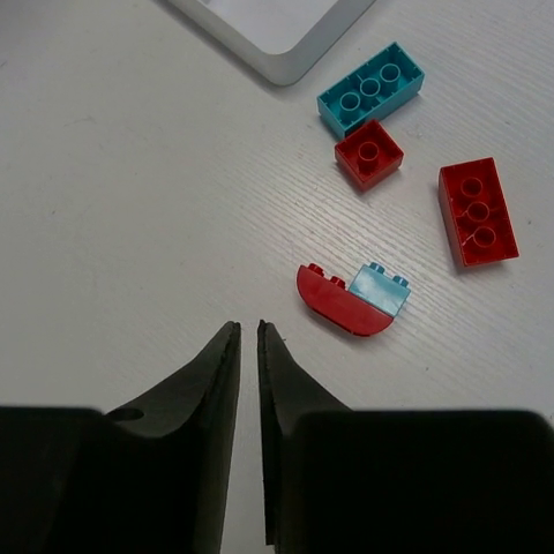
Suppose the cyan lego near [387, 81] leans over sideways onto the small red lego near [471, 195]. Which side of the cyan lego near [387, 81] should be propped, right or left, camera's view?
Answer:
Right.
Suppose someone mistakenly exchanged the positions of the cyan lego near [387, 81] and the small red lego near [471, 195]. Would the cyan lego near [387, 81] end up on the left or right of the small red lego near [471, 195] from this camera's view?
Answer:
Right.
If the picture were flipped upside down, would the small red lego near [471, 195] be above the cyan lego near [387, 81]?
Answer:
Yes.
